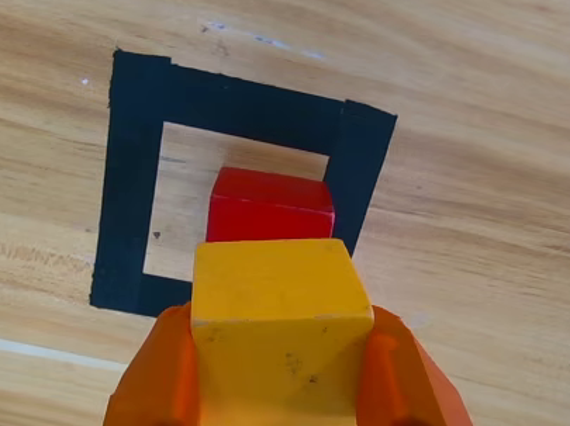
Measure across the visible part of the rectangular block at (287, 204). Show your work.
Actual size ≈ 4.0 cm
Edge pixels: (210, 204), (331, 204)
Size in the image = 331 - 210 = 121 px
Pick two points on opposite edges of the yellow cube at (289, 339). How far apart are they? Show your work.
Actual size ≈ 3.9 cm
Edge pixels: (195, 343), (366, 337)
Size in the image = √((366 - 195)² + (343 - 337)²) = 171 px
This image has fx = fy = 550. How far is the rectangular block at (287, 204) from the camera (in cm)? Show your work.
Distance from the camera = focal length · actual size / size in the image = 550 · 4.0 / 121 = 18.2 cm
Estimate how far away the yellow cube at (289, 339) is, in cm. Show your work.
Distance from the camera = focal length · actual size / size in the image = 550 · 3.9 / 171 = 12.5 cm
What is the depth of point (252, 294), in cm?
13.0
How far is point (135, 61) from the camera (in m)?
0.193
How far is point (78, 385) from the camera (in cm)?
25.6
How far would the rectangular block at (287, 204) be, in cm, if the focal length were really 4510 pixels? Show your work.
Distance from the camera = focal length · actual size / size in the image = 4510 · 4.0 / 121 = 149.1 cm
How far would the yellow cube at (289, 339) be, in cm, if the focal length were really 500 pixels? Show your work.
Distance from the camera = focal length · actual size / size in the image = 500 · 3.9 / 171 = 11.4 cm
